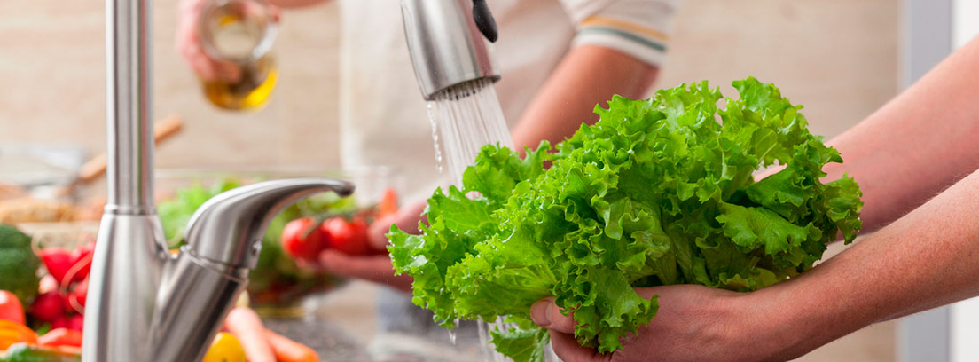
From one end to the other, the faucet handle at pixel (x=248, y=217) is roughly 4.3 inches.
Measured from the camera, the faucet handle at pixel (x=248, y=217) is 32.2 inches away.
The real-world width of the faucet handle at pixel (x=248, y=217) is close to 1.6 inches.
